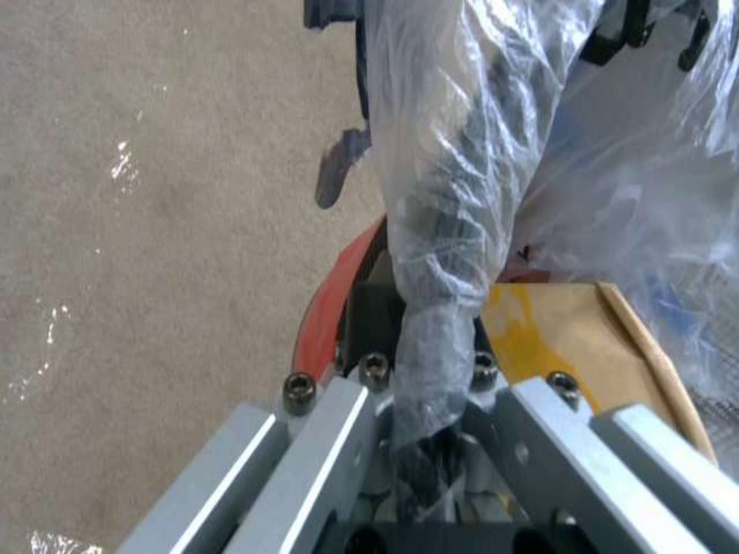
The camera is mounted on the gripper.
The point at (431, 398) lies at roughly 9.1 centimeters from the camera.
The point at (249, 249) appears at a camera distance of 48.2 centimeters.
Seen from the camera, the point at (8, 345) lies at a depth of 34.7 centimeters.
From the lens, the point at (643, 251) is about 18.9 centimeters away.
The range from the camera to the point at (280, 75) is 59.9 centimeters.
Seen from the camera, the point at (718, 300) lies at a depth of 18.5 centimeters.
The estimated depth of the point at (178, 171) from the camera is 47.3 centimeters.
